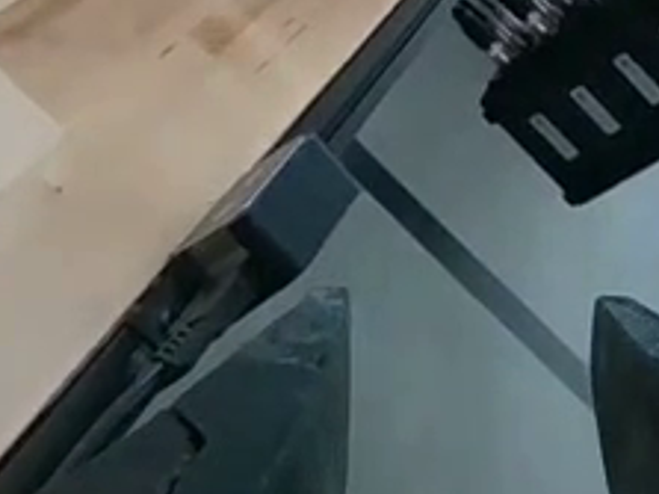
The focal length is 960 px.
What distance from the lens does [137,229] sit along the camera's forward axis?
1.022 feet

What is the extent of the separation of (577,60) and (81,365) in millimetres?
502

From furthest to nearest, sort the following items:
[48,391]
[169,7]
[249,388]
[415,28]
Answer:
[415,28] → [169,7] → [48,391] → [249,388]

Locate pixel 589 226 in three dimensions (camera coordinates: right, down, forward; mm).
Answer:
(546, -45, 1976)

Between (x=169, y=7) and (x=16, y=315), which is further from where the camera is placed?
(x=169, y=7)

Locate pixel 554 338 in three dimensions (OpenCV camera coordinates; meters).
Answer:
(0.419, 0.168, 1.772)

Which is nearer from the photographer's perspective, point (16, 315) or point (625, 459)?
point (625, 459)

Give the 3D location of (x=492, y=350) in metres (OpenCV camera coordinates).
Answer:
(0.284, 0.177, 1.667)

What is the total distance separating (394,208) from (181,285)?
54.48 inches

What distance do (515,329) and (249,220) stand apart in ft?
4.924

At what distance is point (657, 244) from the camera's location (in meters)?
2.093

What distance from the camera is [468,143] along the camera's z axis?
6.114 ft

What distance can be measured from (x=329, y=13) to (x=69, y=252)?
0.170 meters

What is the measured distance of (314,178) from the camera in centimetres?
29.0

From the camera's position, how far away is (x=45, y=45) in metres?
0.320

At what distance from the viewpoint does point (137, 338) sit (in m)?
0.294

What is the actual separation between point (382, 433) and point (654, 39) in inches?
37.02

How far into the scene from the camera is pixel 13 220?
0.290 m

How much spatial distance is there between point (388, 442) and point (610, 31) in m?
0.929

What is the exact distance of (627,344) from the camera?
0.093 m

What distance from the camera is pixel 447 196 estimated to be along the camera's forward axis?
5.806ft

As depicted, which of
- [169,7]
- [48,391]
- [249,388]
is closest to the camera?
[249,388]
